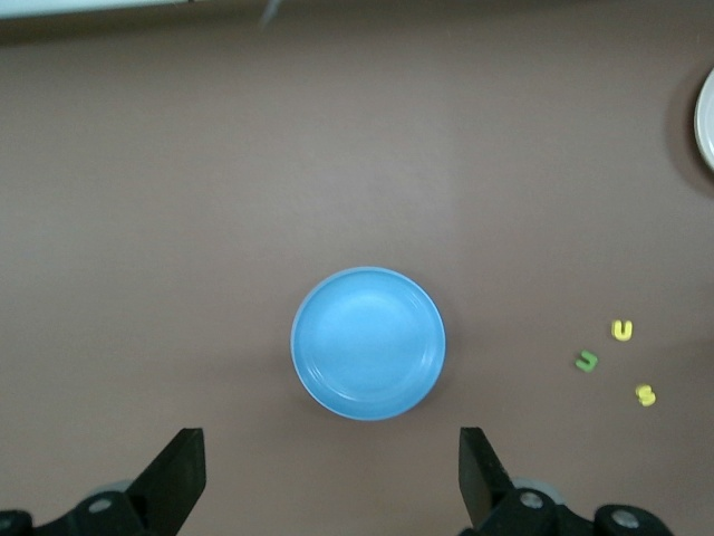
Tell me whether the jaws would still fall short of the blue plate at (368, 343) once pushed 0.8 m along their axis. Write 1 for yes and 0 for no.
Answer:
0
Which way is the blue plate from the fingertips, left or right, and how far? In metres, please. Use a full sentence.
Answer:
Seen from the wrist camera, the blue plate is offset from the fingertips by 0.020 m right.
